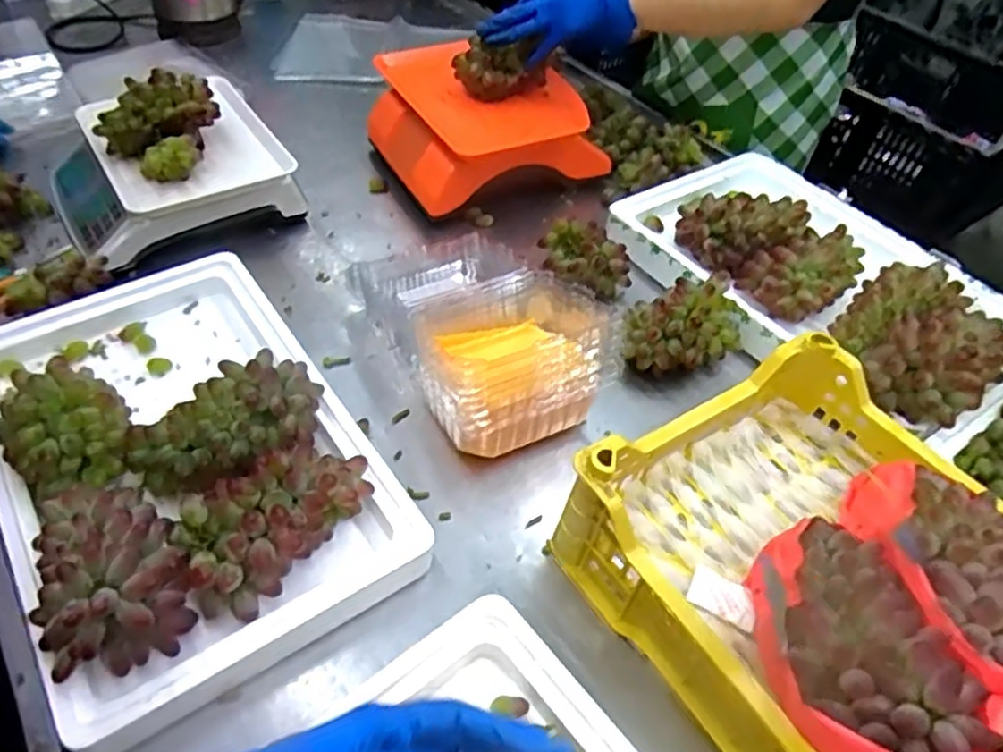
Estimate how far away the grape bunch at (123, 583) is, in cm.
50.3
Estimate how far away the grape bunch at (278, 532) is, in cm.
55.5
